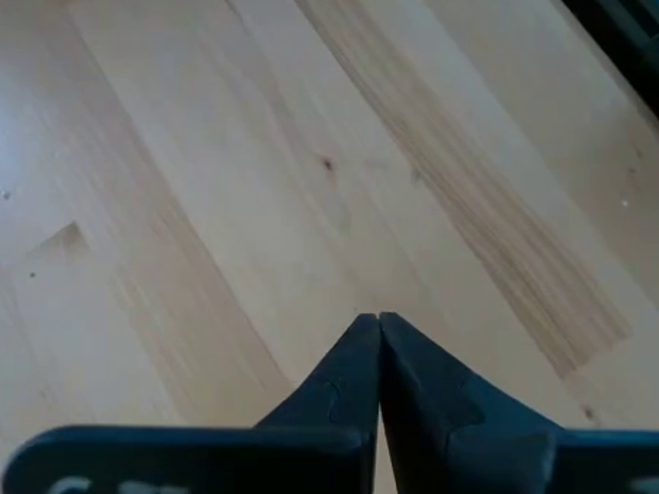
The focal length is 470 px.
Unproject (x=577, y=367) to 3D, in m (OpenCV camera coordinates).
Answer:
(0.097, 0.047, 0.182)

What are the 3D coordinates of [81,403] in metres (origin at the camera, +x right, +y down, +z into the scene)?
(-0.108, 0.068, 0.202)

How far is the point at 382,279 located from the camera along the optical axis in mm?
193

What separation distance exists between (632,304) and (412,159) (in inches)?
4.10

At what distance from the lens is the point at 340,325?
193 millimetres

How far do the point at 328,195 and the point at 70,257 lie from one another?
0.121 meters

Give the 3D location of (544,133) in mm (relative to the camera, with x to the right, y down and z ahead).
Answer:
(89, -47, 193)

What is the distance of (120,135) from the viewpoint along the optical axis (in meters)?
0.215

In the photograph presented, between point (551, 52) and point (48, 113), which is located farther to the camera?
point (48, 113)

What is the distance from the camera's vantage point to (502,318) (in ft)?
0.612

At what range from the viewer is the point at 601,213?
0.187 meters

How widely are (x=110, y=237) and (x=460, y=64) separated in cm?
17.2

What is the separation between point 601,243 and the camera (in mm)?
186

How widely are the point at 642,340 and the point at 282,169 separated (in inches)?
6.31

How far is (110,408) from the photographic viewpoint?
7.90 inches

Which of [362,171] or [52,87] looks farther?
[52,87]

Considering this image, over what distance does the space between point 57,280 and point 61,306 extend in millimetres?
12

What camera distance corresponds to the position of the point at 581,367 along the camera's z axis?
182 millimetres

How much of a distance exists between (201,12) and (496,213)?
162 mm

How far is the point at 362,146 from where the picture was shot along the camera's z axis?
201mm
